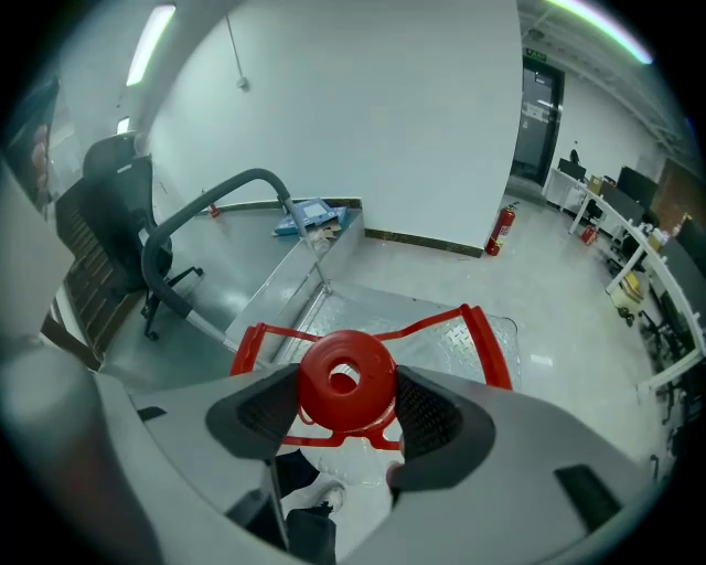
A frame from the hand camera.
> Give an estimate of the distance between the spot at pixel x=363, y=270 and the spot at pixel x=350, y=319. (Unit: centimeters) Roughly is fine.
50 cm.
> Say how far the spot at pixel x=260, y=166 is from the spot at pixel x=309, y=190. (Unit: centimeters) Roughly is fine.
57 cm.
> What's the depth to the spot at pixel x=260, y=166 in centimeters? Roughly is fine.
123 cm.
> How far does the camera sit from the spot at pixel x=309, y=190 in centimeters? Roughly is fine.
128 cm.
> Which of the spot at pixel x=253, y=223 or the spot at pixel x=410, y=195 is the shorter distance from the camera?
The spot at pixel x=410, y=195.
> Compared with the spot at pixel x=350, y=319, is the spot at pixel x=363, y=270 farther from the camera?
Yes.
